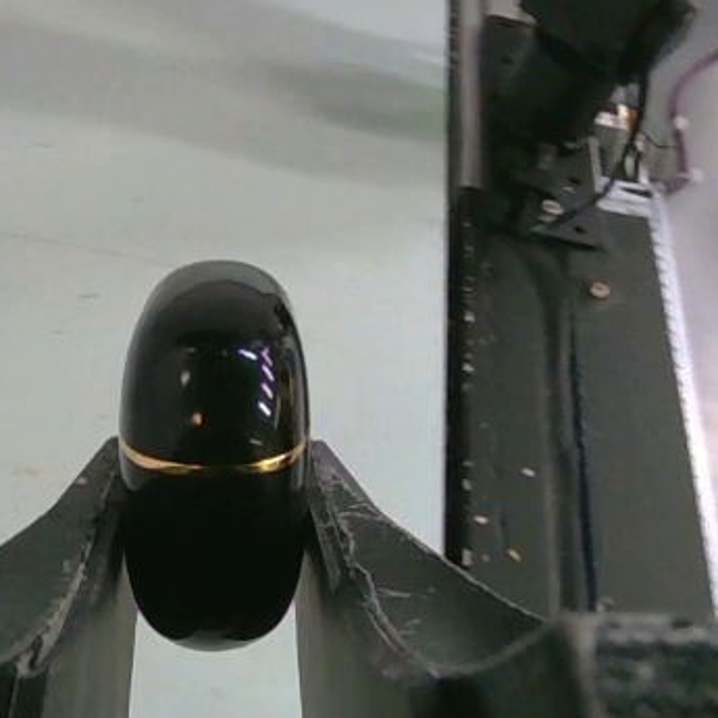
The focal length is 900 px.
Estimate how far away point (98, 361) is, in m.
0.427
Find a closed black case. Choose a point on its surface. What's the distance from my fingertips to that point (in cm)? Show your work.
Where the fingertips would meet: pixel (223, 461), depth ≈ 14.9 cm
Closed black case: pixel (215, 356), depth ≈ 10.1 cm
Ahead = object depth - fingertip depth = 10.1 - 14.9 = -4.8 cm
Right of the fingertips ≈ 0.0 cm
Down from the fingertips ≈ -1.8 cm
Straight-line distance = √(ahead² + right² + down²) = √((-4.8)² + 0.0² + (-1.8)²) = 5.1 cm
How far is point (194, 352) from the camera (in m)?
0.102
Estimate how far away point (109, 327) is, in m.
0.438
